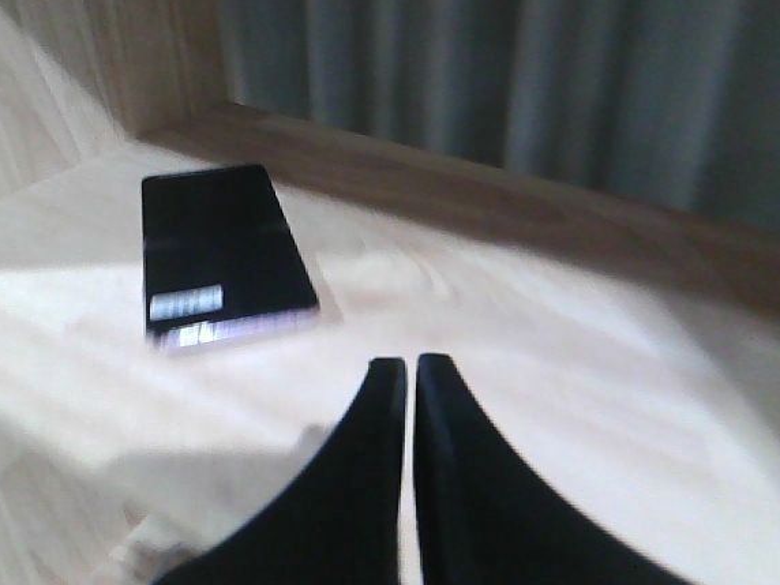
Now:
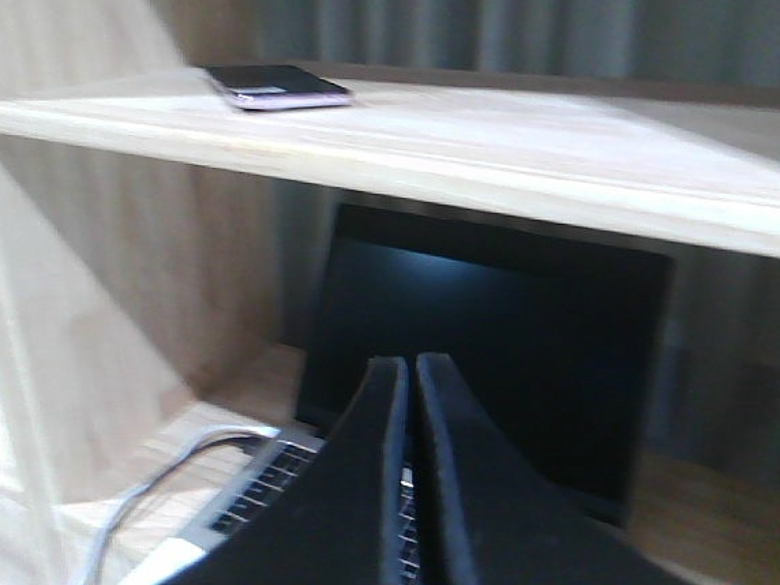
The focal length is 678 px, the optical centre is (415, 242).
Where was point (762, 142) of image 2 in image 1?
out of view
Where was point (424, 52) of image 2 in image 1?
[438, 113]
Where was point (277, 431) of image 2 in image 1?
hidden
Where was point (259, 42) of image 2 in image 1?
[232, 78]
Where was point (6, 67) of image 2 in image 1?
out of view
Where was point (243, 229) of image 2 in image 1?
hidden
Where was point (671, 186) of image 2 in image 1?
out of view
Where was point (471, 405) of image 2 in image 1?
on the gripper
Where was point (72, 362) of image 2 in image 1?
[1, 518]
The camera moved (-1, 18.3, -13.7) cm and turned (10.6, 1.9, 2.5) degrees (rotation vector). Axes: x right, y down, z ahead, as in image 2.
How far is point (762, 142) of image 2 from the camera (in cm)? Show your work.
Match in image 1: out of view, so can't triangulate
Depth: about 34.6 cm
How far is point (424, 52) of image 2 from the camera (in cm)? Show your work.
Match in image 1: (438, 113)
Lens distortion: small
Without the rotation = (438, 113) rotated by (-10.6, -1.9, -2.5) degrees = (412, 240)
Parallax in y = 240 - 52 = 188 px
Pixels from centre = 240 - 242 = -2 px
Depth = (focal length * move down - pixels from centre * move ahead) / parallax = (678 * 18.3 - (-2) * (-13.7)) / 188 = (12407.4 - 27.4) / 188 = 12380 / 188 = 65.9 cm
